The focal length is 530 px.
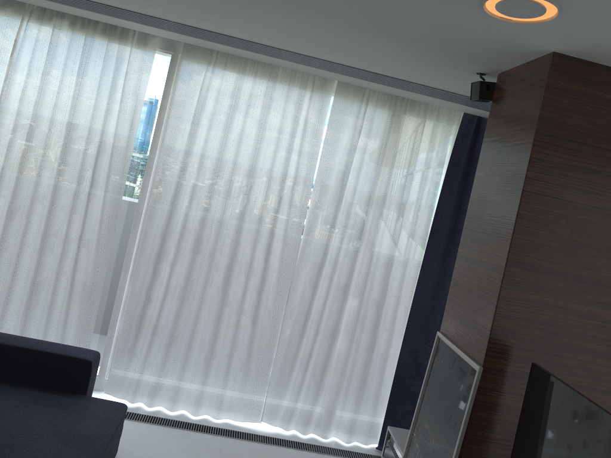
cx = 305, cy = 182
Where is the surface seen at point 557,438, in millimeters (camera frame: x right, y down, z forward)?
(891, 907, 1866)

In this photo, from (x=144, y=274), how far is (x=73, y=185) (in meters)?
0.80

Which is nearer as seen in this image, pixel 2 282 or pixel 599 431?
pixel 599 431

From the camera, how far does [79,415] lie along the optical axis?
2.81 m

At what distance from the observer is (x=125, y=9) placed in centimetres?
310

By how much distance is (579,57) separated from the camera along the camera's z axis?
2.20 metres

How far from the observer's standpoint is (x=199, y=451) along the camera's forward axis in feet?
10.9

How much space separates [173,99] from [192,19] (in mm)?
837

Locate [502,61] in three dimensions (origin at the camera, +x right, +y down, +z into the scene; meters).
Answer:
(0.93, -0.57, 2.48)

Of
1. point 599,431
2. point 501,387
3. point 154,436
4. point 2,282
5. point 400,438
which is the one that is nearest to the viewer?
point 599,431

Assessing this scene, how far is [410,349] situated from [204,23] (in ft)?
8.77

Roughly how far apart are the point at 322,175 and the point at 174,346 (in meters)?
1.60

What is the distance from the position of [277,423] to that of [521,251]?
244 cm

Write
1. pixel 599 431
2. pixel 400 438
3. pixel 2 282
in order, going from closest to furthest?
pixel 599 431 → pixel 400 438 → pixel 2 282

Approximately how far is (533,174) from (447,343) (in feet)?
3.00

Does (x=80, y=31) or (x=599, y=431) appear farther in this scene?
(x=80, y=31)

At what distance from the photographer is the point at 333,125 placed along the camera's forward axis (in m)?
3.81

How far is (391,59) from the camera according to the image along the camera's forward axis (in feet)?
9.43

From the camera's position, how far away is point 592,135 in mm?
2217

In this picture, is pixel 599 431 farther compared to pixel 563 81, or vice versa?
pixel 563 81

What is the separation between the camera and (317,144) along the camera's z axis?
12.4 feet

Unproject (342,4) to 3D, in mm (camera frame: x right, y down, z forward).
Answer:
(154, -745, 2211)

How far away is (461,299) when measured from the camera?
8.27 ft
